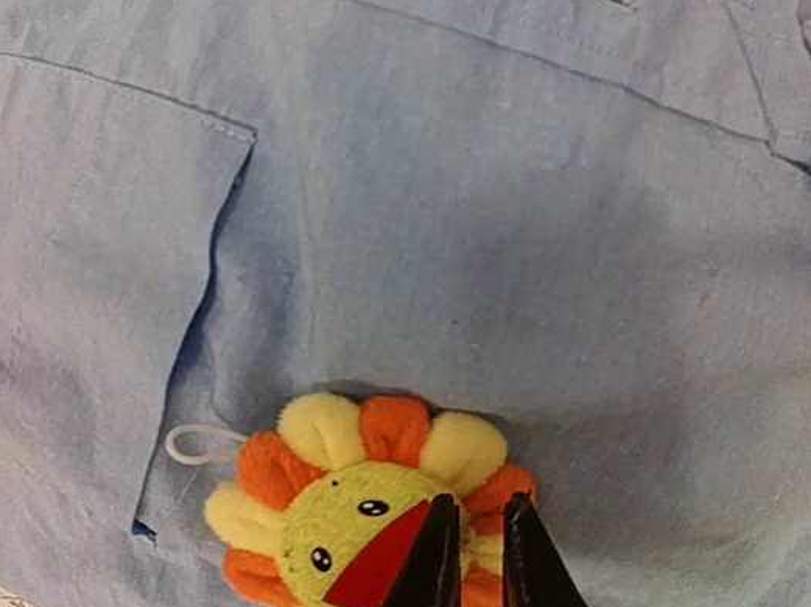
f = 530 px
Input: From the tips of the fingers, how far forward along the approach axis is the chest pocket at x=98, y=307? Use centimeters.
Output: 2.8 cm
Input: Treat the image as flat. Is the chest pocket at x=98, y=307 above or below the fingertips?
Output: Above
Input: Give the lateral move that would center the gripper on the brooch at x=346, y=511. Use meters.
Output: 0.024 m left
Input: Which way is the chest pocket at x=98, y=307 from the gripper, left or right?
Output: Left
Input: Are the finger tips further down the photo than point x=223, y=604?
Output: No
